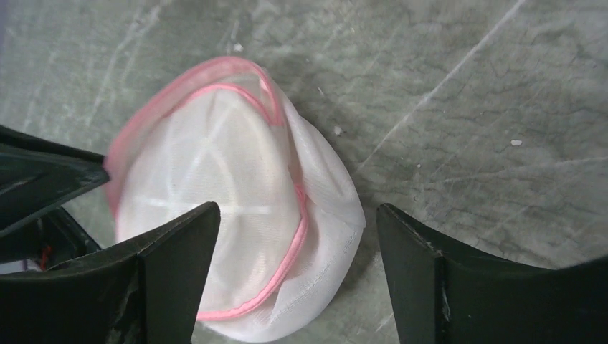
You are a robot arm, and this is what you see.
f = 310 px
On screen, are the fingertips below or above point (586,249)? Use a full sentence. In the picture, the fingertips are above point (586,249).
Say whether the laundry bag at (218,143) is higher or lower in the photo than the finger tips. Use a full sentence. In the photo, the laundry bag at (218,143) appears higher than the finger tips.
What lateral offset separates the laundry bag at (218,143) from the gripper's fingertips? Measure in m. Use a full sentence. The lateral offset of the laundry bag at (218,143) from the gripper fingertips is 0.048 m to the left.
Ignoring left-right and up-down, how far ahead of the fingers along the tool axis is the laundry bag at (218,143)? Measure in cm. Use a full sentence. Along the gripper's pointing direction, the laundry bag at (218,143) lies ahead of the fingertips by 4.8 cm.
